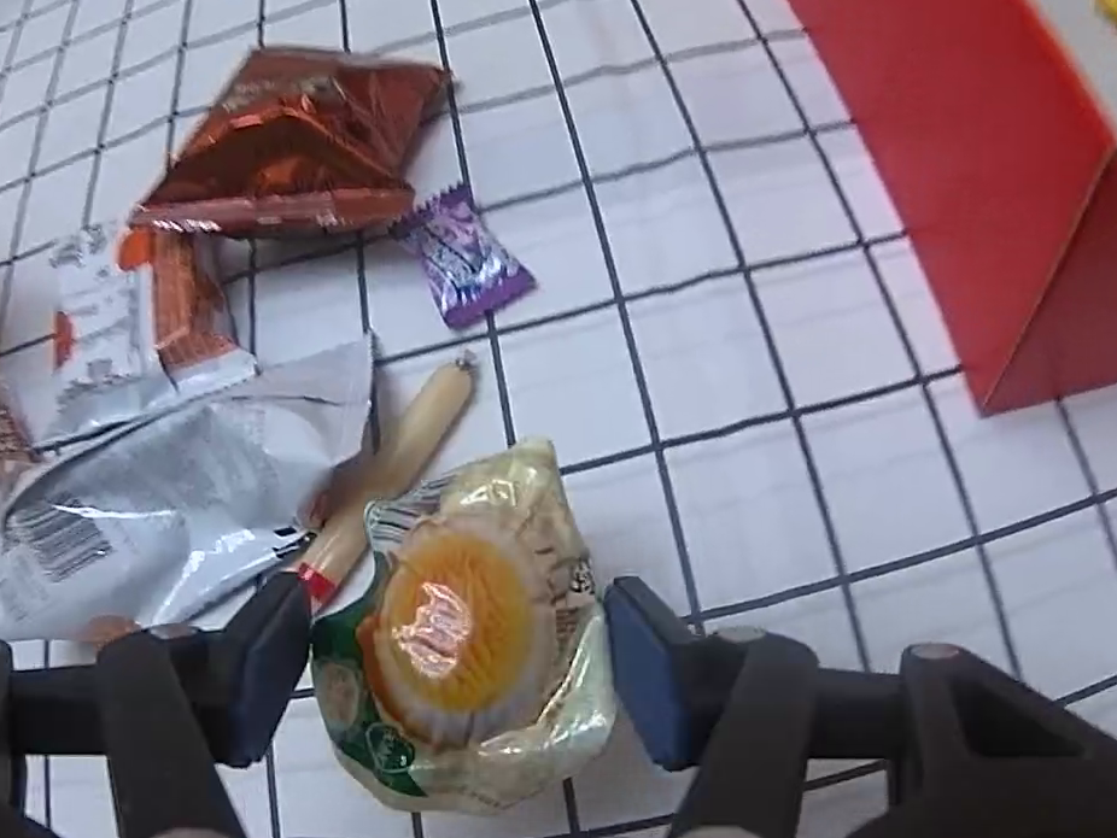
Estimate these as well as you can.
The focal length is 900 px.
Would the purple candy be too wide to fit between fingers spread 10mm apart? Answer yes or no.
yes
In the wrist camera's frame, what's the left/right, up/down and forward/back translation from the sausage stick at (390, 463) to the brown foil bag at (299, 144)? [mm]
left 27mm, then up 91mm, then forward 7mm
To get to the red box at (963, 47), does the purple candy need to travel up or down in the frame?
up
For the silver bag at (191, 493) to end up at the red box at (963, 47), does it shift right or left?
right
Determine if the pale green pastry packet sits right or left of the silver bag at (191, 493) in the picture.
right
